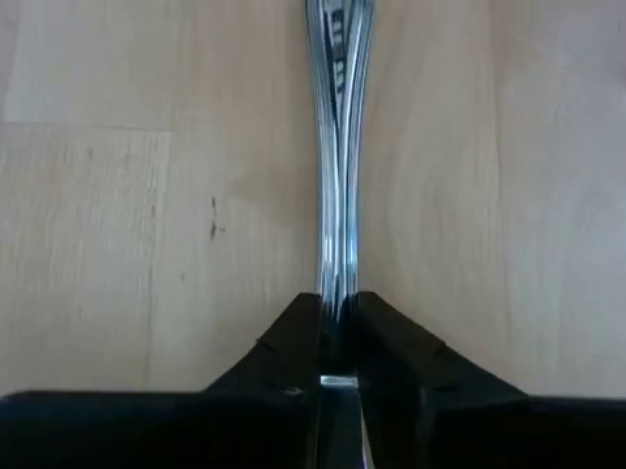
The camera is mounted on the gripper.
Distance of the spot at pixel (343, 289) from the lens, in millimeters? 97
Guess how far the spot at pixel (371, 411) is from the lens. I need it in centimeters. 8.4
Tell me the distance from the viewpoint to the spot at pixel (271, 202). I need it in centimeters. 9.8
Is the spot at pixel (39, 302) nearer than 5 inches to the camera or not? yep
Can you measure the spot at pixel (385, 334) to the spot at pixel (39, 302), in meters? 0.076
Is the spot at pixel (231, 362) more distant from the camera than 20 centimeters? nope
